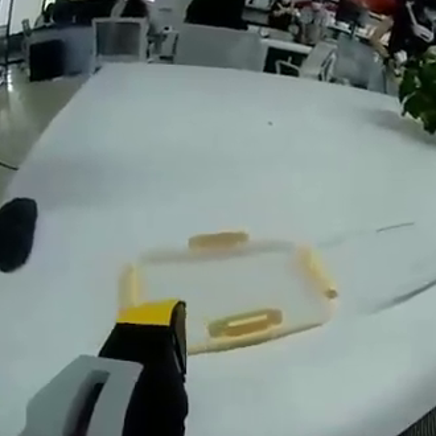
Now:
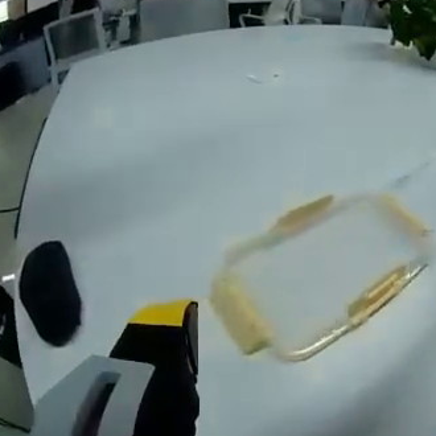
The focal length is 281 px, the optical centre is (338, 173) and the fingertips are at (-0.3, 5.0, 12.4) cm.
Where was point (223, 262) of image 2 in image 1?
[137, 260]
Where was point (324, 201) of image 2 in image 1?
[236, 236]
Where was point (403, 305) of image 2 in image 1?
[274, 350]
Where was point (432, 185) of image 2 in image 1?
[365, 253]
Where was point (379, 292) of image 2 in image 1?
[244, 326]
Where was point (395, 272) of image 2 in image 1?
[267, 313]
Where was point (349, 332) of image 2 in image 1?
[211, 352]
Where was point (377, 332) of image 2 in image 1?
[240, 365]
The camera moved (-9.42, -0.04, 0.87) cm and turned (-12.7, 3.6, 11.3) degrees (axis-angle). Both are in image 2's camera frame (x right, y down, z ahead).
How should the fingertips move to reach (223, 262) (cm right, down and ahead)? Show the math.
Match in image 1: (137, 260)
Lens distortion: too large to triangulate
Depth ≈ 21.4 cm
Right of the camera ≈ -9.6 cm
Down from the camera ≈ 7.5 cm
Offset = (right, down, depth) - fingertips = (-9.6, 7.5, 21.4) - (-0.3, 5.0, 12.4) = (-9.3, 2.5, 9.0) cm
Between the fingers? no
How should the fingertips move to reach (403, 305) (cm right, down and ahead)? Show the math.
Match in image 1: (274, 350)
Lens distortion: too large to triangulate
Depth ≈ 20.9 cm
Right of the camera ≈ 5.4 cm
Down from the camera ≈ 11.0 cm
Offset = (right, down, depth) - fingertips = (5.4, 11.0, 20.9) - (-0.3, 5.0, 12.4) = (5.7, 6.0, 8.5) cm
Between the fingers? no
